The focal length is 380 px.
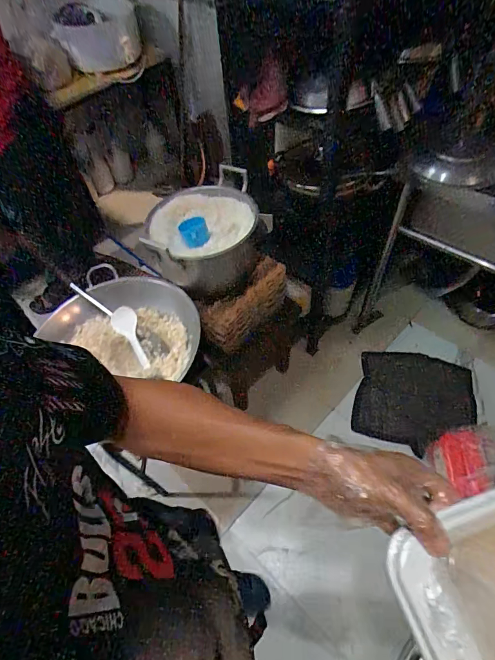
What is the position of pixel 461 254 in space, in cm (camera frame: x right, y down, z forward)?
(71.2, -25.2, 127.9)

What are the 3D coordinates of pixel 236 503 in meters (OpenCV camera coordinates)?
(-0.039, 0.634, 1.399)

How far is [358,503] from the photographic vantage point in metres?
0.358

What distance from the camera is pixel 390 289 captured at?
4.847ft

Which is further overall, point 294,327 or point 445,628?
point 294,327

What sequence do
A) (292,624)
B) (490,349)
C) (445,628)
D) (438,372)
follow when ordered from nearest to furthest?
1. (445,628)
2. (292,624)
3. (490,349)
4. (438,372)

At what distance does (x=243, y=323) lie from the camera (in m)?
1.186

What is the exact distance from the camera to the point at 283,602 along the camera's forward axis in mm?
1269

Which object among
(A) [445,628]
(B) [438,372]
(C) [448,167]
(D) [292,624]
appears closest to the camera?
(A) [445,628]

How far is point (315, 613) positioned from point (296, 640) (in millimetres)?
96

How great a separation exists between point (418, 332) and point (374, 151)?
812 millimetres

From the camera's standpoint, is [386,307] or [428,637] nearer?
[428,637]

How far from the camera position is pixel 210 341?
3.928 feet

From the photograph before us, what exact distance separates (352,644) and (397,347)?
3.467ft

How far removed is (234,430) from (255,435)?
22 millimetres

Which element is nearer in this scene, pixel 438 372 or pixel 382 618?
pixel 382 618

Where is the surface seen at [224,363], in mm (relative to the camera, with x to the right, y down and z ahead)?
(-75, 109, 1257)

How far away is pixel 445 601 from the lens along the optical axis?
319 mm

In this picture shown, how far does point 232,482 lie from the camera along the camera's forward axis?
1.408 metres

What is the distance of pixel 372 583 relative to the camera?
1220mm

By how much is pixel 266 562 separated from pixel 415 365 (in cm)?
97.4

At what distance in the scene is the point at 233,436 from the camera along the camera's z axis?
15.74 inches

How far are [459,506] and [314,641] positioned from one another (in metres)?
1.171
